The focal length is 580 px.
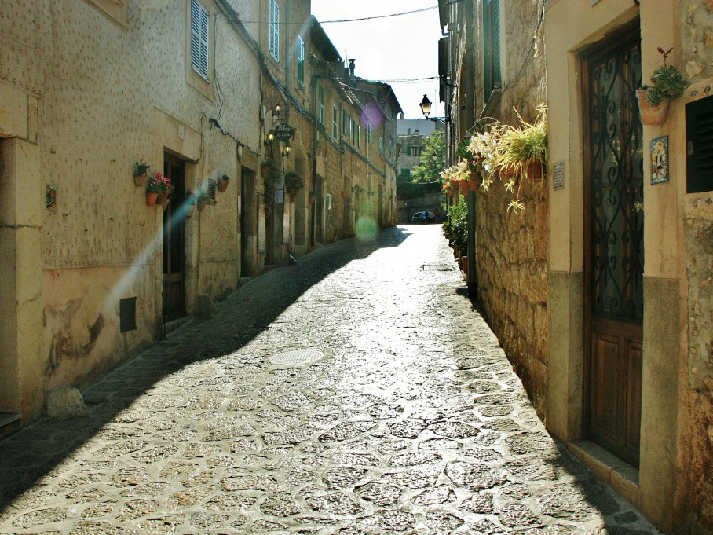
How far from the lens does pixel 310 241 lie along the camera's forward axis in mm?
17478

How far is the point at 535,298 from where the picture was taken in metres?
4.69

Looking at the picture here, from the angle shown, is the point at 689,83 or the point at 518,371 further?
the point at 518,371

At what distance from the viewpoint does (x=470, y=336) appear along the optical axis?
265 inches

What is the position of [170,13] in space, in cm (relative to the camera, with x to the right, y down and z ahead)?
(-248, -337, 777)

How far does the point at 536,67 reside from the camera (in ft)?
15.3

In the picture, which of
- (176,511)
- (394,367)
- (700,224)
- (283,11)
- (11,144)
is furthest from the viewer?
(283,11)

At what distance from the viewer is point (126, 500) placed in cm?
336

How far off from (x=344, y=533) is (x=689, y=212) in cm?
228

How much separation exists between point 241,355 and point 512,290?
2999 mm

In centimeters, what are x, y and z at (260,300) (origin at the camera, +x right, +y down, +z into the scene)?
(-161, 55, 974)

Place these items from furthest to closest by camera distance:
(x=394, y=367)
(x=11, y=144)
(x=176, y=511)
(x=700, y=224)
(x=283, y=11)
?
(x=283, y=11) > (x=394, y=367) > (x=11, y=144) > (x=176, y=511) > (x=700, y=224)

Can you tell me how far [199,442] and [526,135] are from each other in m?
3.24

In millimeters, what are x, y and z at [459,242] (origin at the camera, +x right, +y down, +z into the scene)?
(1982, -482, 11174)

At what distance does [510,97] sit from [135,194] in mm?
4264

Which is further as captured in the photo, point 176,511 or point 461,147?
point 461,147

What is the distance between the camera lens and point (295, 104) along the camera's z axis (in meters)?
15.3

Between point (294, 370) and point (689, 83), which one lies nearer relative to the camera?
point (689, 83)

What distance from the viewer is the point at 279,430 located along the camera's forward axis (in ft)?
14.2

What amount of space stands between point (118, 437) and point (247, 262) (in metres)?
7.78

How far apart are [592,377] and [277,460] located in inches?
84.6

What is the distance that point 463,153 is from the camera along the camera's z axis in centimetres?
640

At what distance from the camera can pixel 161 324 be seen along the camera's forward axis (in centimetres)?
737
